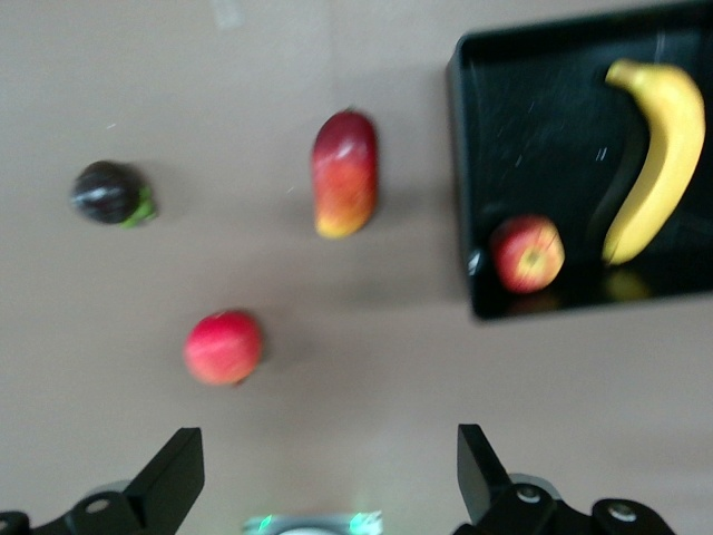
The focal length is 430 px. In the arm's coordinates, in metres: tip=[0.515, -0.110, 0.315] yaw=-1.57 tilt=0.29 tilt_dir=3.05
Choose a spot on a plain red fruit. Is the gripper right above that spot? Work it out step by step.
Plain red fruit: at (224, 346)
Going straight down, the gripper lands at: (355, 228)
Error right in the image ≈ -0.142 m
Error up in the image ≈ -0.118 m
Image right, in the arm's axes = (cos(yaw), sin(yaw)) = (cos(-1.57), sin(-1.57)) = (0.001, -1.000)
Image up, in the arm's axes = (-sin(yaw), cos(yaw)) = (1.000, 0.001)
Move = error right × image right + error up × image up = -0.142 × (0.001, -1.000) + (-0.118) × (1.000, 0.001) = (-0.118, 0.142) m
Target = tip + move = (0.515, -0.110) + (-0.118, 0.142) = (0.397, 0.032) m
Length of the move = √((-0.118)² + 0.142²) = 0.185 m
Lined up (within 0.02 m)? 0.185 ≥ 0.02, so no
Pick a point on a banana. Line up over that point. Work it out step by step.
Banana: at (666, 95)
Going straight down, the gripper lands at: (355, 228)
Error right in the image ≈ 0.283 m
Error up in the image ≈ 0.118 m
Image right, in the arm's axes = (cos(yaw), sin(yaw)) = (cos(-1.57), sin(-1.57)) = (0.001, -1.000)
Image up, in the arm's axes = (-sin(yaw), cos(yaw)) = (1.000, 0.001)
Move = error right × image right + error up × image up = 0.283 × (0.001, -1.000) + 0.118 × (1.000, 0.001) = (0.118, -0.283) m
Target = tip + move = (0.515, -0.110) + (0.118, -0.283) = (0.633, -0.393) m
Length of the move = √(0.118² + (-0.283)²) = 0.307 m
Already lined up (within 0.02 m)? 0.307 ≥ 0.02, so no
